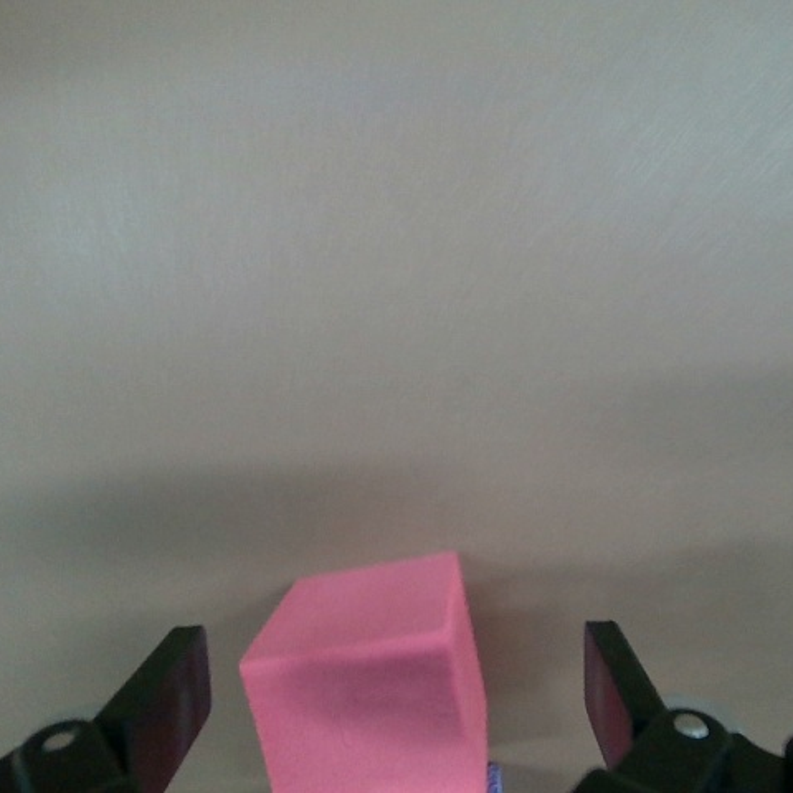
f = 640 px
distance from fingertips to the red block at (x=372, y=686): 17mm
